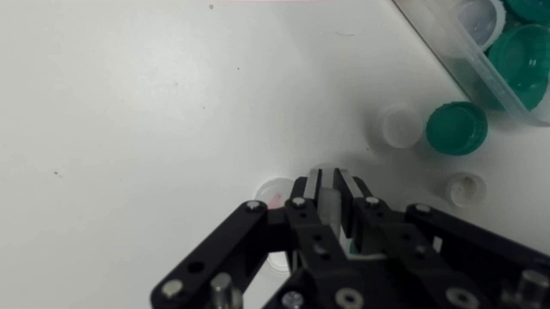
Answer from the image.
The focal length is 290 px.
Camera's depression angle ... 79°
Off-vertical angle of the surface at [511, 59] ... 71°
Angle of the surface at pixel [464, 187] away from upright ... 88°
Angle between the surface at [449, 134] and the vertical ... 85°
